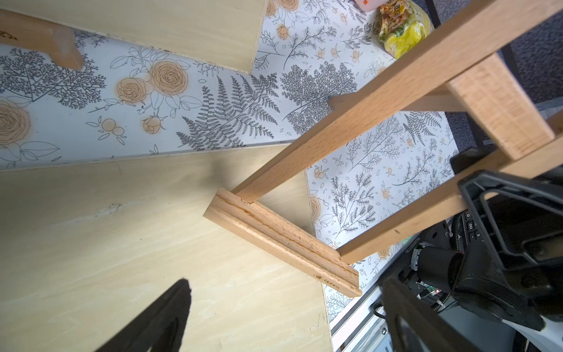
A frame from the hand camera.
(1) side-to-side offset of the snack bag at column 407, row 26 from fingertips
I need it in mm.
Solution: 207 right
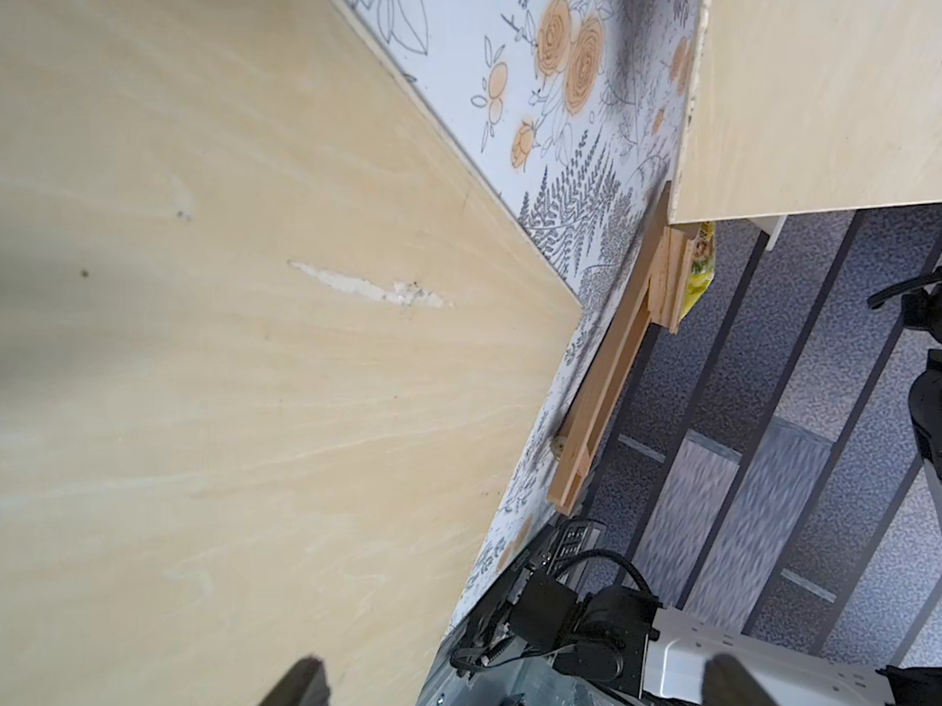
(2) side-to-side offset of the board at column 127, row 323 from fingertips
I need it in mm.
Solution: 70 left
